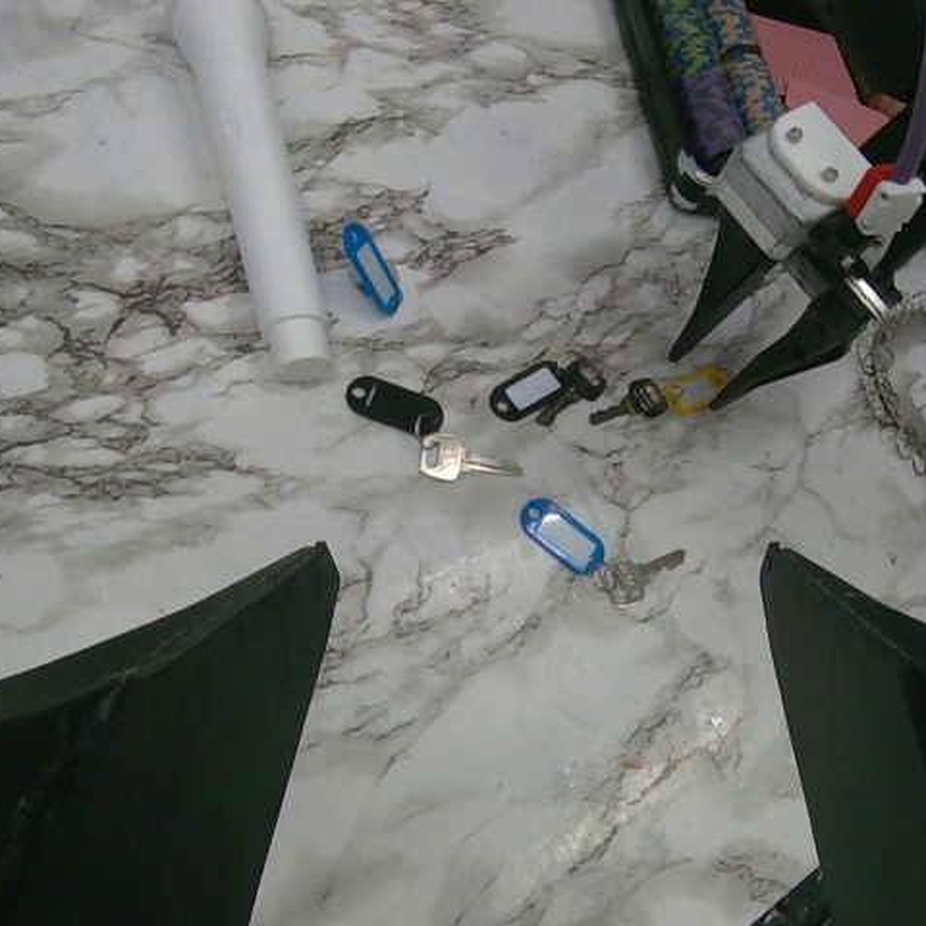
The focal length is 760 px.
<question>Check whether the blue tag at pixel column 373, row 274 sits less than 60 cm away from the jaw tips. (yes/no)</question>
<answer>Yes.</answer>
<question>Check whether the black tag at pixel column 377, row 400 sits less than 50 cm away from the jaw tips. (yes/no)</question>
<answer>Yes.</answer>
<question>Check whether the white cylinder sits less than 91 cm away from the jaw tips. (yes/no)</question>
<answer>Yes.</answer>
